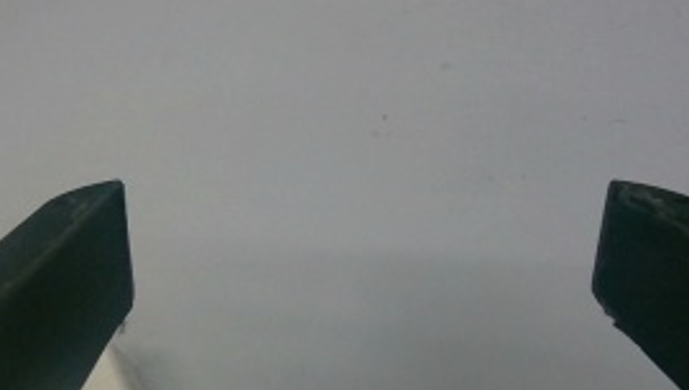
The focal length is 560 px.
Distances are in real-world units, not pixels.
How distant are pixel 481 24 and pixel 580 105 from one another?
67 mm

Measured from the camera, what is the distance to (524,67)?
256mm

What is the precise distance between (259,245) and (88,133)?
0.373 ft

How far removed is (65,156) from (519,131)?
206 mm

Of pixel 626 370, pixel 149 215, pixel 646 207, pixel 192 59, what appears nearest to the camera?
pixel 646 207

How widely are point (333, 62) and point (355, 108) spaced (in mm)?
34

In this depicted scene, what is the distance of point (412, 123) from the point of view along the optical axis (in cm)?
24.4

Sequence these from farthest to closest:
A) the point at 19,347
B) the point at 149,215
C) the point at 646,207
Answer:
the point at 149,215 → the point at 646,207 → the point at 19,347

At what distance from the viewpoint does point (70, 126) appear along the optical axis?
0.266 m

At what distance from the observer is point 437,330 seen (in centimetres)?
18.9

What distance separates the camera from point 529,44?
265 mm

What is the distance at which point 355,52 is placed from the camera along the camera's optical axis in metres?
0.274

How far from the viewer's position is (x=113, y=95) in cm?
27.6

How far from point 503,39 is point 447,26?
2.8 centimetres

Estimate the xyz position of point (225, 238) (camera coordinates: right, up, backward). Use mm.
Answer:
(-47, -17, -219)

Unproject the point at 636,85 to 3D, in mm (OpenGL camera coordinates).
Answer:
(125, 47, -243)

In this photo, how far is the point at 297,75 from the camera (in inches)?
10.63

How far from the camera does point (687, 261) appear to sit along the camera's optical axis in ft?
0.267

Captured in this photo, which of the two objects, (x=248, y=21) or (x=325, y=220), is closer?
(x=325, y=220)

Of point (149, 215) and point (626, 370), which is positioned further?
point (149, 215)

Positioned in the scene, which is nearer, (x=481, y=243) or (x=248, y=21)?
(x=481, y=243)

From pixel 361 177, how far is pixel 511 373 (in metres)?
0.093

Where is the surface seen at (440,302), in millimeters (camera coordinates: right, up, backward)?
(32, -37, -195)
